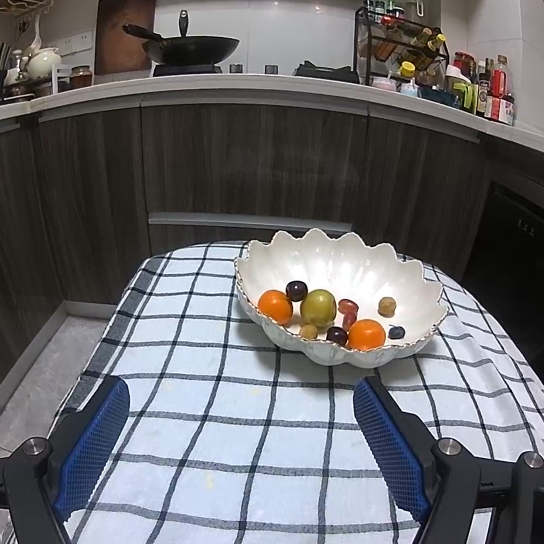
Check whether the width of the green fruit at pixel (318, 310) is under 2.3 centimetres. (yes/no) Answer: No.
Report the depth value at the checked cloth. Answer in centimeters. Roughly is fine. Write numbers in words. Answer: Twenty-three centimetres.
